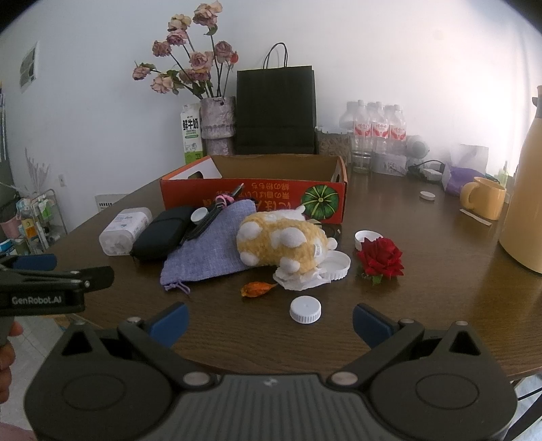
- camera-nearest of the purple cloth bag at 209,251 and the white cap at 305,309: The white cap
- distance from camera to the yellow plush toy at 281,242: 25.0 centimetres
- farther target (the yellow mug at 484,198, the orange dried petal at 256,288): The yellow mug
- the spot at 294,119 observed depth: 71.0 centimetres
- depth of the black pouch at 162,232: 33.5 centimetres
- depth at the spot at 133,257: 33.6 centimetres
